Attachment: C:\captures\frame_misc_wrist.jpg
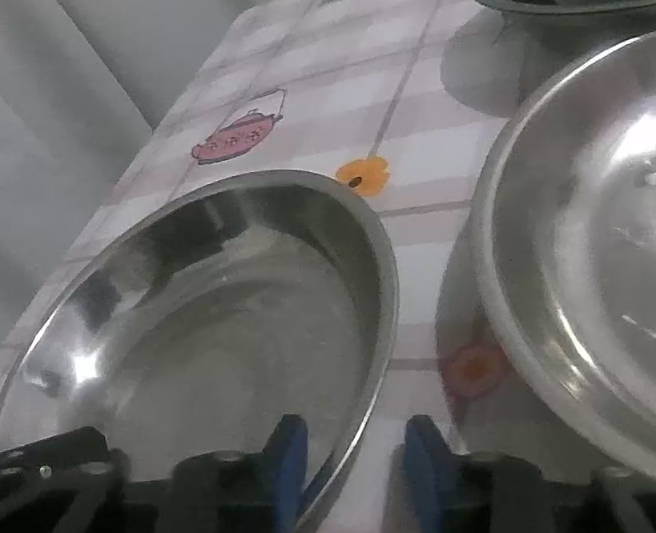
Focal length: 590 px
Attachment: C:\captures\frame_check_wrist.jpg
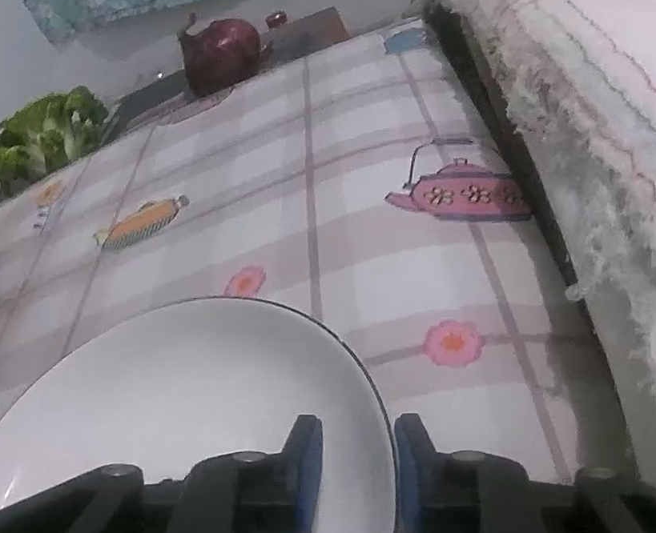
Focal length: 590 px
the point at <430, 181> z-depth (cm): 28.9
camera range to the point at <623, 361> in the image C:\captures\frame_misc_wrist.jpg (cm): 15.4
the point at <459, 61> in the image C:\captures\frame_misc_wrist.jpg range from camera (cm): 31.7
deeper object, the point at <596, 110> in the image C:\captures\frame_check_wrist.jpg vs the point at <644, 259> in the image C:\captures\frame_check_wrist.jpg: point at <596, 110> in the image C:\captures\frame_check_wrist.jpg
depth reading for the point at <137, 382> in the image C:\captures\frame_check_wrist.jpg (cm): 20.4
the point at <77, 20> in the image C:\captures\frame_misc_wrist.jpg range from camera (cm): 121.4
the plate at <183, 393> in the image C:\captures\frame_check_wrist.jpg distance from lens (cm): 19.7
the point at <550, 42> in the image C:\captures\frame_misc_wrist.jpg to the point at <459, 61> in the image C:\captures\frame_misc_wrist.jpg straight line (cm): 6.9
